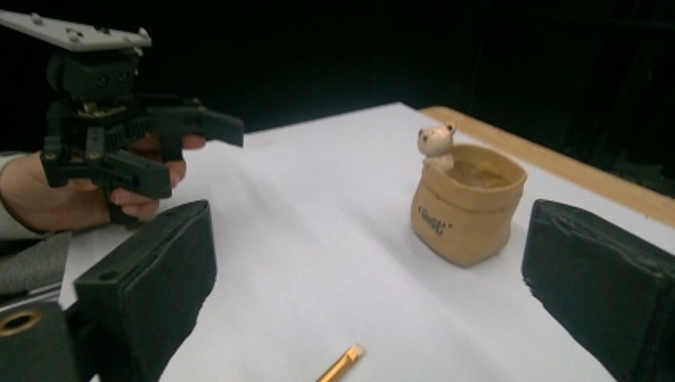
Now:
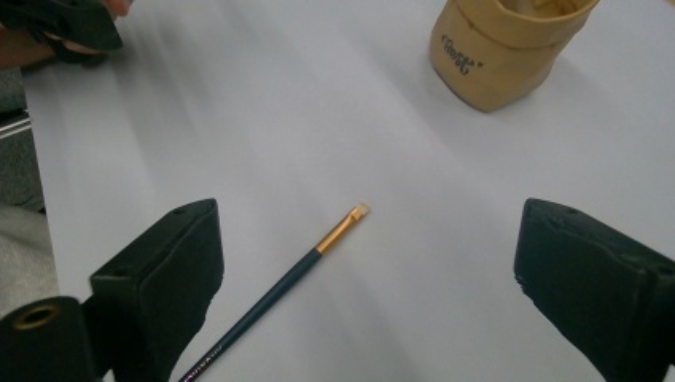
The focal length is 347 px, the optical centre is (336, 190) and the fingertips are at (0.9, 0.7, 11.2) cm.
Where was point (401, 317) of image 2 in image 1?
out of view
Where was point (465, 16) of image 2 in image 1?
[432, 191]
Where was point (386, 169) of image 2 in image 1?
[379, 313]
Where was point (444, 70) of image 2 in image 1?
[424, 234]
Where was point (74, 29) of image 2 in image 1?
[141, 183]
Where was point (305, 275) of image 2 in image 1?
out of view
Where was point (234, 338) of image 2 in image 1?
out of view
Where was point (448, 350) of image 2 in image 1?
out of view
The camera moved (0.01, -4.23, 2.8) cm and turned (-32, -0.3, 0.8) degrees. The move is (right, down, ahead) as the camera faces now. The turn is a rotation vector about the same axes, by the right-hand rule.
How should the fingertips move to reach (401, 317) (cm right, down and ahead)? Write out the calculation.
Match in image 1: out of view, so can't triangulate
Estimated depth ≈ 18.9 cm
Right of the camera = (x - centre x) * depth / focal length = (401 - 336) * 18.9 / 347 = 3.5 cm
Down from the camera = (y - centre y) * depth / focal length = (317 - 190) * 18.9 / 347 = 6.9 cm
From the fingertips = (right, down, depth) - fingertips = (3.5, 6.9, 18.9) - (0.9, 0.7, 11.2) = (2.6, 6.2, 7.7) cm
Between the fingers? no
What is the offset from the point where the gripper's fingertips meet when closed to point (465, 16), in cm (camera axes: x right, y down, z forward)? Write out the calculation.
Match in image 1: (432, 191)
Lens distortion: small
Corrected for the turn = (432, 191) rotated by (32, 0.3, -0.8) degrees = (450, -27)
Shift in y = -27 - 16 = -43 px
Pixels from centre = -27 - 190 = -217 px
Depth = (focal length * move down - pixels from centre * move ahead) / shift = (347 * (-4.23) - (-217) * 2.8) / (-43) = (-1467.81 - (-607.6)) / (-43) = -860.21 / (-43) = 20.0 cm
Right of the camera = (x - centre x) * depth / focal length = (465 - 336) * 20.0 / 347 = 7.4 cm
Down from the camera = (y - centre y) * depth / focal length = (16 - 190) * 20.0 / 347 = -10.0 cm
From the fingertips = (right, down, depth) - fingertips = (7.4, -10.0, 20.0) - (0.9, 0.7, 11.2) = (6.5, -10.7, 8.8) cm
Between the fingers? no
